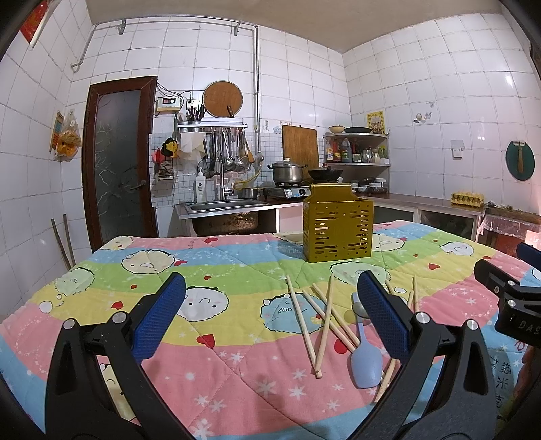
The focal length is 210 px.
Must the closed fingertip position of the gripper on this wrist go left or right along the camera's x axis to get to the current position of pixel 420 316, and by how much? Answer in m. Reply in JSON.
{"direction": "right", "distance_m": 0.060}

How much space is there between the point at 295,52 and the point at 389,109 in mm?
1239

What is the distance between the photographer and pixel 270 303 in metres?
0.29

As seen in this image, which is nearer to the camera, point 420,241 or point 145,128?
point 420,241

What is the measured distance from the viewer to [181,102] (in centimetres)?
141.1

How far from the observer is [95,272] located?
31.9cm

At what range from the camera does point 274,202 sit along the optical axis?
1410 millimetres

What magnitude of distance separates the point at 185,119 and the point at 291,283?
1.59 m

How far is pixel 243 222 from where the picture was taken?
1326 millimetres

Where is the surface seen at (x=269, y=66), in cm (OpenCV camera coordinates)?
(-0.3, -152.1, 174.2)

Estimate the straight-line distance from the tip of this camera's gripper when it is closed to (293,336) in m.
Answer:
0.14

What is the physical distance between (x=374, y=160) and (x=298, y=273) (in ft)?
6.55

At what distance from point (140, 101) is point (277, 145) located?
1.32 meters

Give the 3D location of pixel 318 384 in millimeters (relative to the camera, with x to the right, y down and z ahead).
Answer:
(44, 153, 140)

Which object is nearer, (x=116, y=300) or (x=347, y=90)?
(x=116, y=300)

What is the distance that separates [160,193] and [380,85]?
8.378 feet

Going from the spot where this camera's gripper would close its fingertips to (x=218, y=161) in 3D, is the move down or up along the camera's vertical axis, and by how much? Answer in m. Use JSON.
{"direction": "up", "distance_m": 0.461}

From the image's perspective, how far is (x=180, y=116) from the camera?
1431 millimetres

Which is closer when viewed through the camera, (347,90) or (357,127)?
(357,127)

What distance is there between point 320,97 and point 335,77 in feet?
1.63

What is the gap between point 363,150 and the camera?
2.10 m

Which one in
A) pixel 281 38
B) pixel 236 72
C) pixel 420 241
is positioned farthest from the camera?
pixel 281 38

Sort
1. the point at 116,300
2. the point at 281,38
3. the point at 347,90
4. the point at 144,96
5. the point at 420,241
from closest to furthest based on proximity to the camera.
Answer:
1. the point at 116,300
2. the point at 420,241
3. the point at 144,96
4. the point at 281,38
5. the point at 347,90

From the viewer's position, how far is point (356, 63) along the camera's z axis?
2.01m

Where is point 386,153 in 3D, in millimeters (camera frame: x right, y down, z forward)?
(1274, -680, 1967)

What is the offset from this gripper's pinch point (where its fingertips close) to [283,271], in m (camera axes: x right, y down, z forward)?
(0.025, 0.073, 0.260)

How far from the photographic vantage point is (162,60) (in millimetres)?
1270
